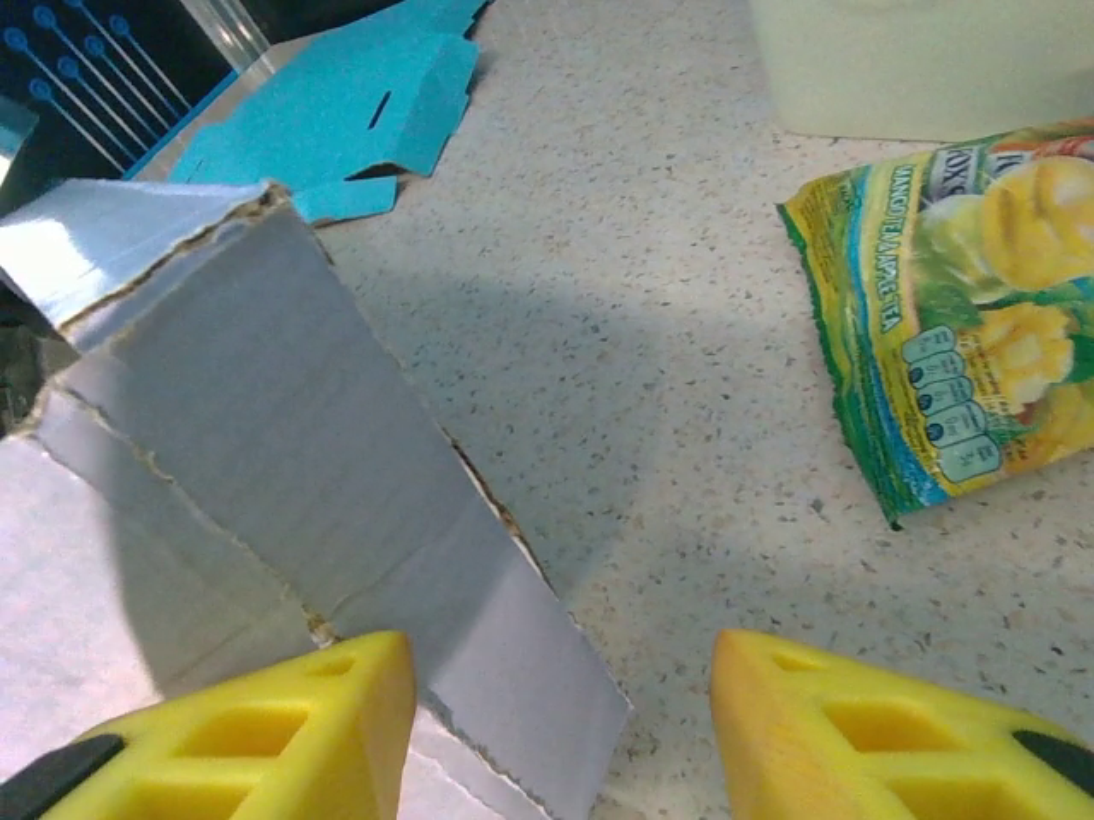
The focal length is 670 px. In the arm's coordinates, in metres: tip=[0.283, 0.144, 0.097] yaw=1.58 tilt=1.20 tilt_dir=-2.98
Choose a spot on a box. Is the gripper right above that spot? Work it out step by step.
Box: at (233, 491)
Where the gripper would land: (699, 793)
Error right in the image ~ -0.021 m
Error up in the image ~ 0.007 m
Image right, in the arm's axes = (cos(yaw), sin(yaw)) = (cos(1.58), sin(1.58)) = (-0.009, 1.000)
Image up, in the arm's axes = (-sin(yaw), cos(yaw)) = (-1.000, -0.009)
Move = error right * image right + error up * image up = -0.021 * (-0.009, 1.000) + 0.007 * (-1.000, -0.009) = (-0.007, -0.021) m
Target = tip + move = (0.283, 0.144) + (-0.007, -0.021) = (0.276, 0.123) m
Distance to move = sqrt((-0.007)**2 + (-0.021)**2) = 0.022 m
Lined up (within 0.02 m)? 0.022 >= 0.02, so no
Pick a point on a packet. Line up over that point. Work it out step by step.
Packet: at (947, 257)
Where the gripper would land: (699, 793)
Error right in the image ~ 0.092 m
Error up in the image ~ 0.117 m
Image right, in the arm's axes = (cos(yaw), sin(yaw)) = (cos(1.58), sin(1.58)) = (-0.009, 1.000)
Image up, in the arm's axes = (-sin(yaw), cos(yaw)) = (-1.000, -0.009)
Move = error right * image right + error up * image up = 0.092 * (-0.009, 1.000) + 0.117 * (-1.000, -0.009) = (-0.118, 0.091) m
Target = tip + move = (0.283, 0.144) + (-0.118, 0.091) = (0.165, 0.235) m
Distance to move = sqrt((-0.118)**2 + 0.091**2) = 0.149 m
Lined up to begin with (within 0.02 m)? 0.149 >= 0.02, so no
